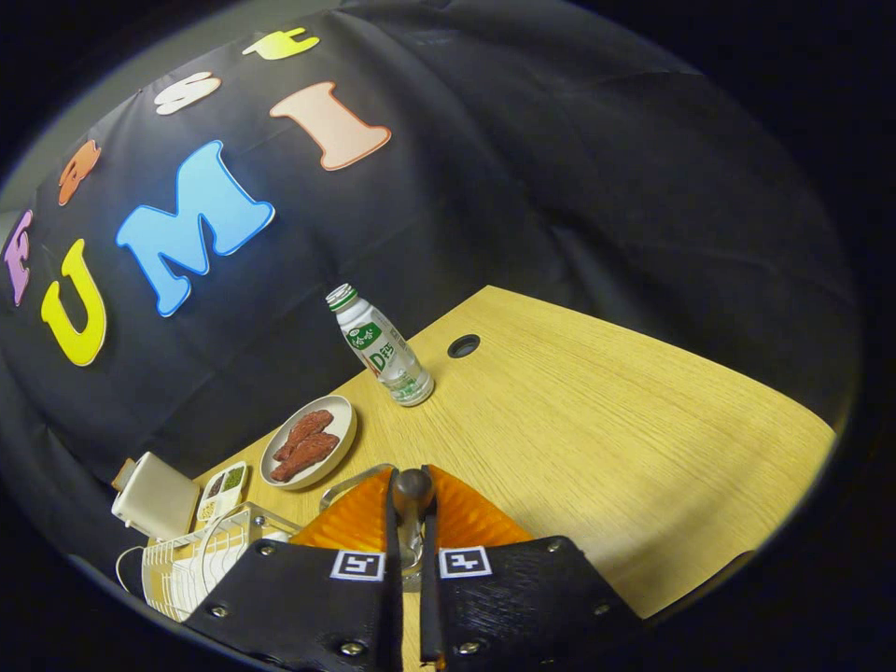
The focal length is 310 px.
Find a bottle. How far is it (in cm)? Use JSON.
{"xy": [383, 347], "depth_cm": 34.4}
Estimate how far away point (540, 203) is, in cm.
57.0
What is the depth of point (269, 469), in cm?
41.5
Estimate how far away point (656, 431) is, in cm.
16.5
